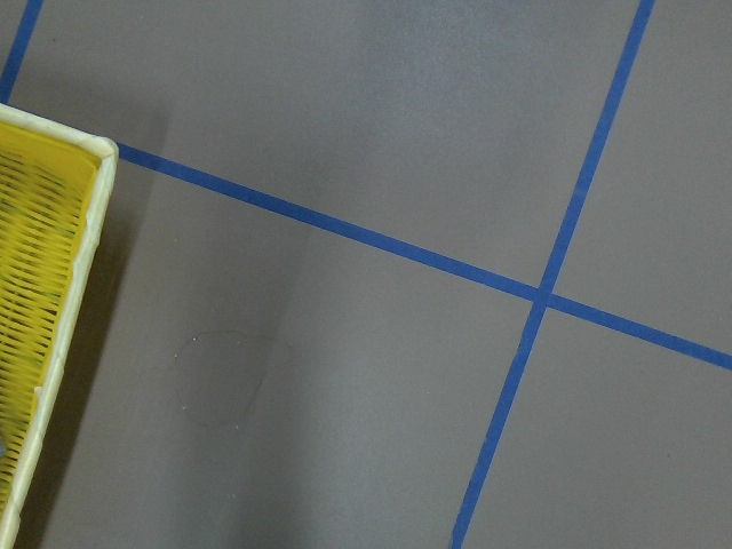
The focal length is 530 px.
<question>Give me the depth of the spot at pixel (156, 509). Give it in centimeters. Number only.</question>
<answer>37.4</answer>
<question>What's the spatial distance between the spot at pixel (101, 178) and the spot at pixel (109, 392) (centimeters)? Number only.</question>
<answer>16.0</answer>
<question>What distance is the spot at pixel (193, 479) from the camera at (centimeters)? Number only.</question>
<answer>37.4</answer>
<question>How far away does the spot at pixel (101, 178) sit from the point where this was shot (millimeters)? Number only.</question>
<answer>290</answer>
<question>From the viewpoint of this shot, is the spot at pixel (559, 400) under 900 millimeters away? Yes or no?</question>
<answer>yes</answer>
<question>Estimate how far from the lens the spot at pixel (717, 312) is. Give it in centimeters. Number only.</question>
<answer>38.1</answer>
